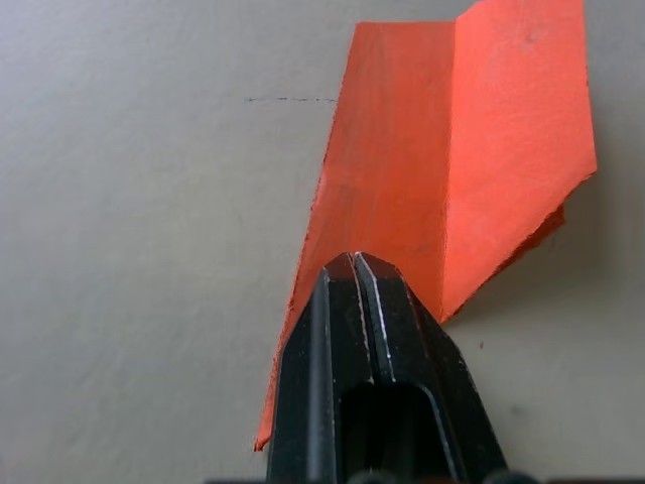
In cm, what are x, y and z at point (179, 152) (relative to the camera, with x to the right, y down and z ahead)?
(-4.2, -2.6, 11.7)

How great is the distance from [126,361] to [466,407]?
72 millimetres

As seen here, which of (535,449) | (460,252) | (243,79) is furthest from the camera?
(243,79)

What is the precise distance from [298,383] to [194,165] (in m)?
0.078

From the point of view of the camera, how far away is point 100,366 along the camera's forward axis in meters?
0.088

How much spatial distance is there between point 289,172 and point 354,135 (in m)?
0.024

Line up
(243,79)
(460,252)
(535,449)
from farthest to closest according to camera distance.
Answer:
(243,79) → (460,252) → (535,449)

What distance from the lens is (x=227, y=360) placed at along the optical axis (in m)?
0.089

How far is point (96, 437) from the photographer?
8.1 centimetres

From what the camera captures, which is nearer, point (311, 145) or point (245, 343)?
point (245, 343)

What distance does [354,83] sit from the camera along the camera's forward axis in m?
0.134

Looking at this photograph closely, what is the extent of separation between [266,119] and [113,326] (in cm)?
7.4

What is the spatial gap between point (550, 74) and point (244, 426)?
11.7 cm

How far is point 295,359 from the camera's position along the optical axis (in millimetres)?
65

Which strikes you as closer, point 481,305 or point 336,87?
point 481,305

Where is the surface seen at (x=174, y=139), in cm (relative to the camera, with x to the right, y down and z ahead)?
(-4.5, -3.0, 11.9)

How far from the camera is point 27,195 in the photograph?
110 millimetres

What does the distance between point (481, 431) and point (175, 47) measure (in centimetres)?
14.5

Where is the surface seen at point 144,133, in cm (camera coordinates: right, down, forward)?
(-5.4, -3.3, 12.0)

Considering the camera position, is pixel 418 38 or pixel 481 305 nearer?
pixel 481 305

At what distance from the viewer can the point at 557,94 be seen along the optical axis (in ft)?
0.338

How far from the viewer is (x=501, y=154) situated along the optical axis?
0.340 ft

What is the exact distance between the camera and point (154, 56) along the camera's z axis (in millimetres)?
136
